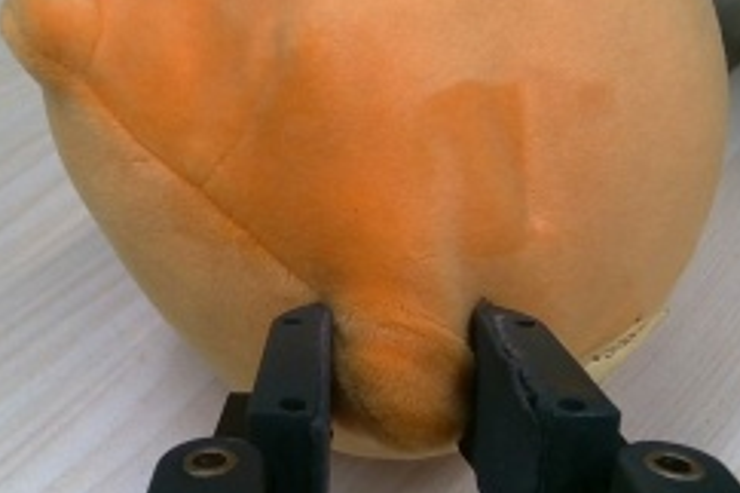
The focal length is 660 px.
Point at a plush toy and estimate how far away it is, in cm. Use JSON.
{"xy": [392, 139], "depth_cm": 9.1}
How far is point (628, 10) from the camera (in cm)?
9.6
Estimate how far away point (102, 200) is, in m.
0.112
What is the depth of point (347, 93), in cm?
9.0
